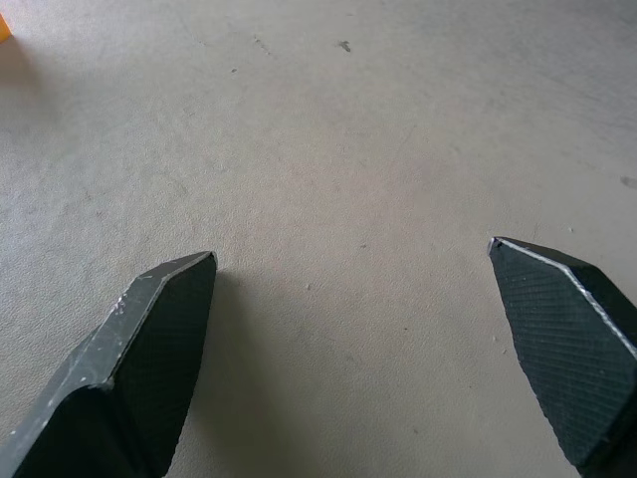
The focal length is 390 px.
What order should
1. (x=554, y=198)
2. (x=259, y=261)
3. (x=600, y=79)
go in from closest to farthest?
(x=259, y=261) → (x=554, y=198) → (x=600, y=79)

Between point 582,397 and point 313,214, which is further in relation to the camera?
point 313,214

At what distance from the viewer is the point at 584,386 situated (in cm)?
6.5

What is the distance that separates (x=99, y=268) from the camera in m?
0.099

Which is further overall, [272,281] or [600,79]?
[600,79]

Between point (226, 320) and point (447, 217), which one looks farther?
point (447, 217)

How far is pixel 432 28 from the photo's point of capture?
18.9 cm

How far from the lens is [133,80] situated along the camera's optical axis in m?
0.139

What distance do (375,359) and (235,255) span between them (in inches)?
1.80

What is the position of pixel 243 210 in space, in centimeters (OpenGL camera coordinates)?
(-2.2, 0.9, -11.6)

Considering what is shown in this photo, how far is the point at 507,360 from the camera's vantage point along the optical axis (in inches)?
3.84

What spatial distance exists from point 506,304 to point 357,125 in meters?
0.082

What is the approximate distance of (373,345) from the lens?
0.098 meters

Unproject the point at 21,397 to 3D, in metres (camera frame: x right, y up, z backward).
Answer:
(-0.060, -0.032, -0.080)

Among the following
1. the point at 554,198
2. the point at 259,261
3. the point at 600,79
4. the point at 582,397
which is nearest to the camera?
the point at 582,397

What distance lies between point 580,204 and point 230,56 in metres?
0.140

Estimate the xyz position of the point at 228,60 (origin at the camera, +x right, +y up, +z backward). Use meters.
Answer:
(-0.035, 0.071, -0.154)

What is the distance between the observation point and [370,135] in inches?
5.57

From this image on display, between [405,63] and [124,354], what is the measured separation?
16.0 cm

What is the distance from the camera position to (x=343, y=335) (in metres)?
0.098

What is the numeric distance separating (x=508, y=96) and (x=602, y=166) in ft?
0.153

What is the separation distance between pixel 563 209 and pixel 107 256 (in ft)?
0.462

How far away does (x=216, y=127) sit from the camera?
0.435ft
